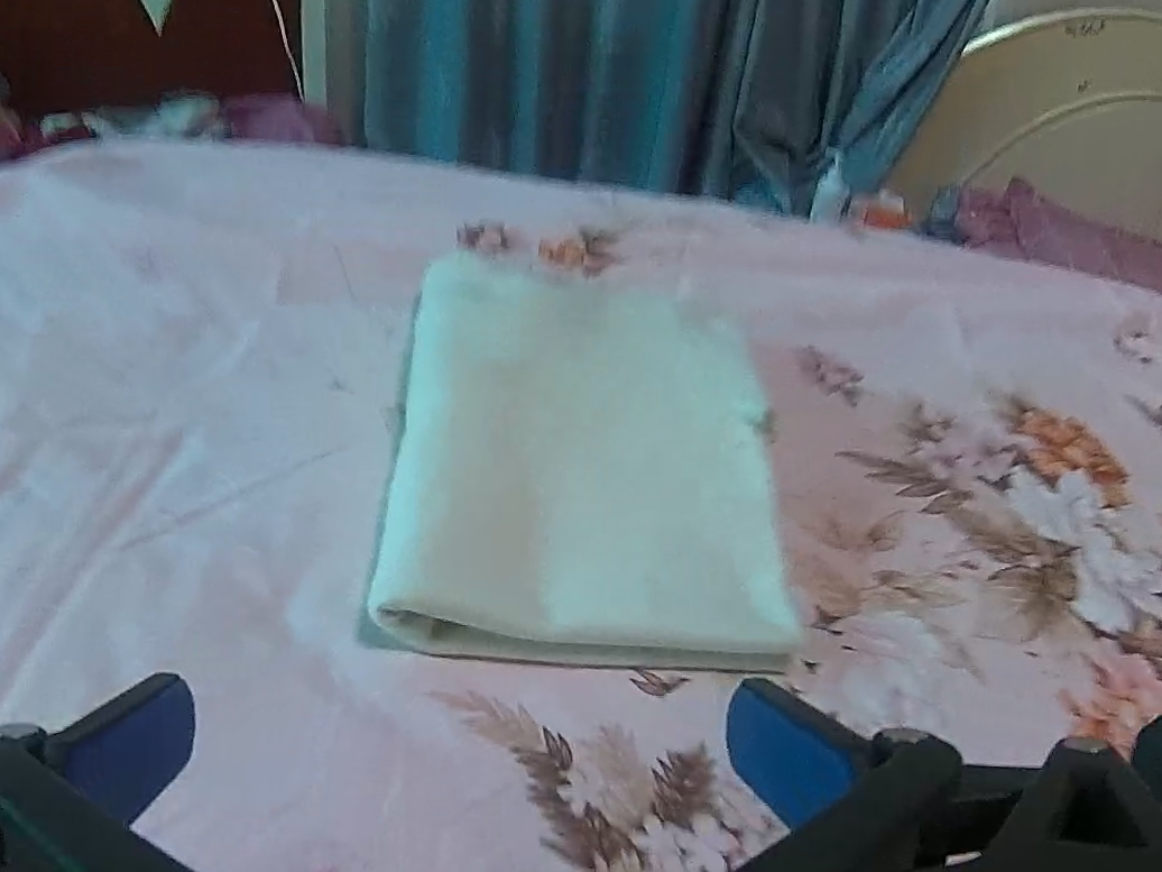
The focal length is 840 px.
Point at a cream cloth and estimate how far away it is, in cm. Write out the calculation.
Pixel: (581, 467)
Edges: (394, 446), (772, 475)
Apparent size = √((772 − 394)² + (475 − 446)²) = 379 px
True size ≈ 19.6 cm
Depth = focal length × true size / apparent size = 840 × 19.6 / 379 = 43.4 cm
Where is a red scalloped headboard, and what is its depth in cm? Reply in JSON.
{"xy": [93, 7], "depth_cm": 155.2}
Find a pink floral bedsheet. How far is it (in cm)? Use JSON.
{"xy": [37, 422], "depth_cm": 44.2}
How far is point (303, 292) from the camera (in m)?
0.550
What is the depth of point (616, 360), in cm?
46.6
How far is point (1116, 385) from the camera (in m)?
0.560
